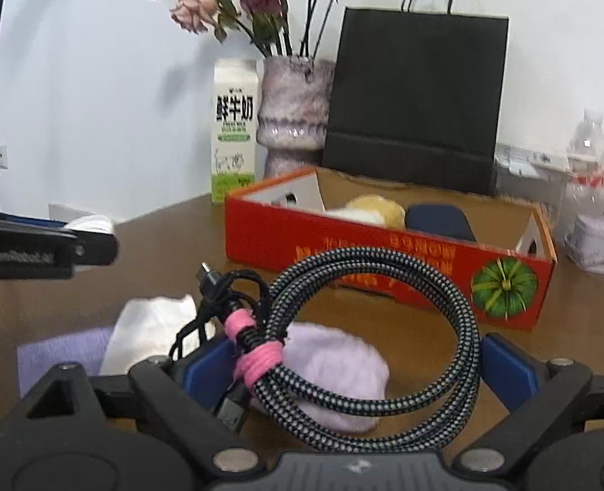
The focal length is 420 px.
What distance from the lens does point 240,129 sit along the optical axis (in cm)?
64.3

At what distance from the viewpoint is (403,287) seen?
37.3 cm

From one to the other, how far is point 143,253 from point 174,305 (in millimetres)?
174

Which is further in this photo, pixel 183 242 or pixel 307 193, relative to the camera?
pixel 307 193

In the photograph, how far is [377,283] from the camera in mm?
383

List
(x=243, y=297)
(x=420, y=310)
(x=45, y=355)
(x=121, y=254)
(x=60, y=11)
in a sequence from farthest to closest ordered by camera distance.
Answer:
(x=60, y=11) → (x=121, y=254) → (x=420, y=310) → (x=45, y=355) → (x=243, y=297)

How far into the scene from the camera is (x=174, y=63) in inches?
33.27

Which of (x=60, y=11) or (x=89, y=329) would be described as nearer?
(x=89, y=329)

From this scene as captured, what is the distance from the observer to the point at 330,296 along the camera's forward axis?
0.390 m

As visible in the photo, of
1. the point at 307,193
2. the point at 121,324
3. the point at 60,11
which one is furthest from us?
the point at 60,11

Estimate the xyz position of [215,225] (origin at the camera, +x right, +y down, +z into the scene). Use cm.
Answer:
(-12.0, -2.7, 57.1)

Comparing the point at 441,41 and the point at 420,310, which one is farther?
the point at 441,41

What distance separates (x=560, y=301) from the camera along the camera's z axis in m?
0.388

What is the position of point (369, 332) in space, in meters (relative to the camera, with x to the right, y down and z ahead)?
(0.054, 0.070, 0.332)

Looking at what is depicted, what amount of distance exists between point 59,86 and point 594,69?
133.0cm

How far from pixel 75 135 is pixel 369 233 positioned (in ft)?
3.413

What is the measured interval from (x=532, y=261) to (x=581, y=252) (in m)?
0.253

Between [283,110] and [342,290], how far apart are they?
342 mm

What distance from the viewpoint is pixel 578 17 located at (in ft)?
1.612

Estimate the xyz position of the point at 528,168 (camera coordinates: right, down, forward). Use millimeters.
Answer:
(305, -105, 502)

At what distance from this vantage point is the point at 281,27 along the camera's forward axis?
1.943 ft

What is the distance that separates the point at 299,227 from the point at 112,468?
0.353 m

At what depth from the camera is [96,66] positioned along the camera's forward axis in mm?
955
